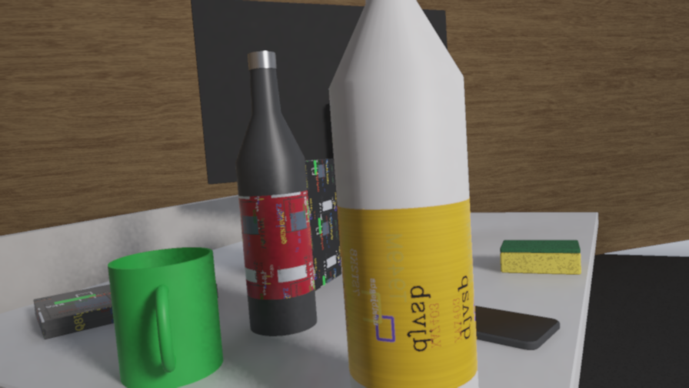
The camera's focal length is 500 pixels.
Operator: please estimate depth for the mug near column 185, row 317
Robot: 43.0 centimetres.
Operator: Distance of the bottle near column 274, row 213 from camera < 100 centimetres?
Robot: Yes.
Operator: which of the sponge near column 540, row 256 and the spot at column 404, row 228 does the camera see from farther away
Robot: The sponge near column 540, row 256.
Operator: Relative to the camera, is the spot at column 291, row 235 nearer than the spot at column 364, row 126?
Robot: No.
